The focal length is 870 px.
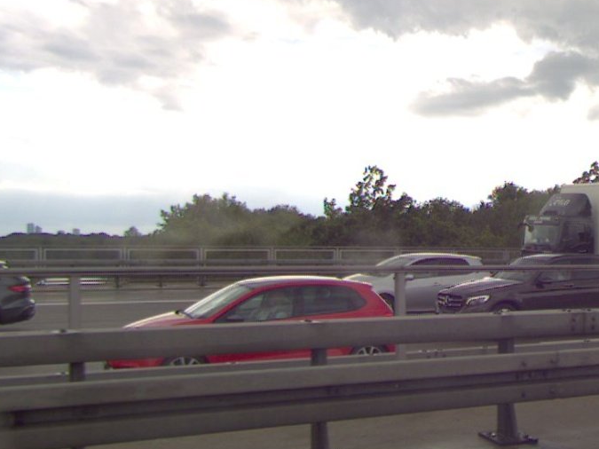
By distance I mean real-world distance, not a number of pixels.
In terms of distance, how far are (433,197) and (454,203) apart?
5.27 feet

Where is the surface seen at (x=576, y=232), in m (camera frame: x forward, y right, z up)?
(27.06, 8.92, -0.24)

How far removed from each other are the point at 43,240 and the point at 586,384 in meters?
26.3

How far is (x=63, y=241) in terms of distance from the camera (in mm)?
30195

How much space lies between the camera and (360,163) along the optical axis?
6270 centimetres

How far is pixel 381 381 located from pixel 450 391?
45 centimetres

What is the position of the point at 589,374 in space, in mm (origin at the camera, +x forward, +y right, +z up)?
(5607, 1944, -973)

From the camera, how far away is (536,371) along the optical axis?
5.56m

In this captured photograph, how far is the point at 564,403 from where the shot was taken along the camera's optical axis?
6.33m

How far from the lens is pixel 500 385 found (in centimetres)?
539

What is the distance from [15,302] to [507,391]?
14.4 m

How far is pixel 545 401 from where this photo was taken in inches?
253

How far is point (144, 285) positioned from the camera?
96.2 feet

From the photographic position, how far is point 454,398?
5.34m

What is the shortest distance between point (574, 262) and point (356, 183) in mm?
54855

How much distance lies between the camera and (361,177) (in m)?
63.1

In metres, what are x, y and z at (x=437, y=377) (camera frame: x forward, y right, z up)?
(5.29, 0.85, -0.90)

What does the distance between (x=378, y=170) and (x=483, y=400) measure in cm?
5790
